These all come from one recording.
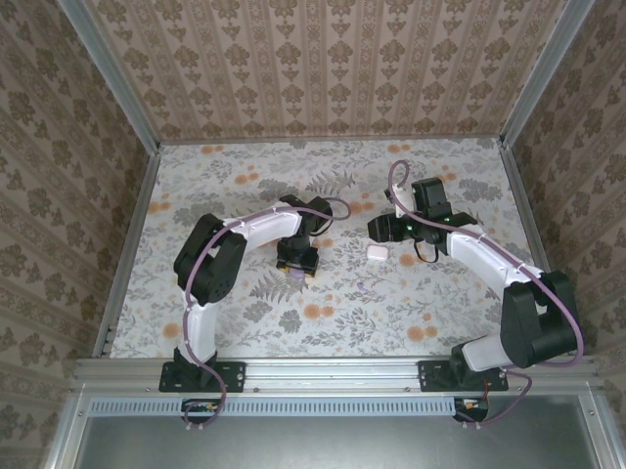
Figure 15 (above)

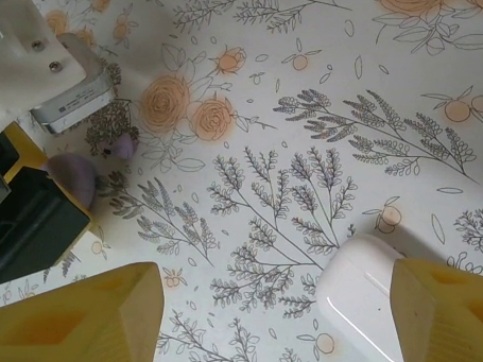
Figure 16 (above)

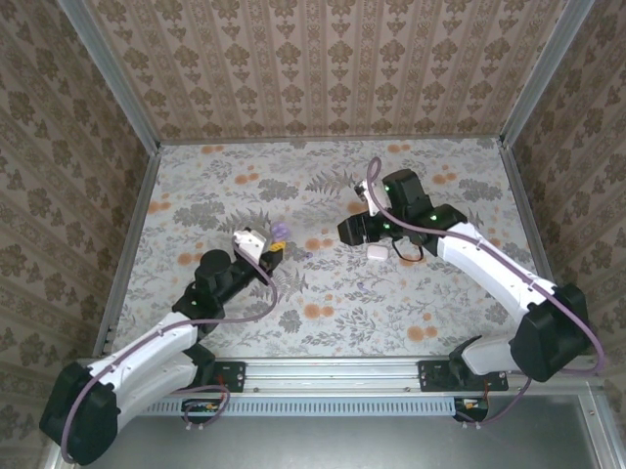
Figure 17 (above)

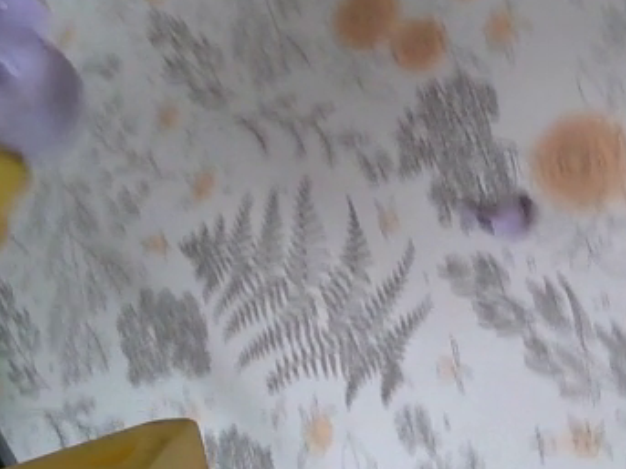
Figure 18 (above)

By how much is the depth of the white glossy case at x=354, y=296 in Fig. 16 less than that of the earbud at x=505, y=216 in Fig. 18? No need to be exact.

12 cm

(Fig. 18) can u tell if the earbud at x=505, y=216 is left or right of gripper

Right

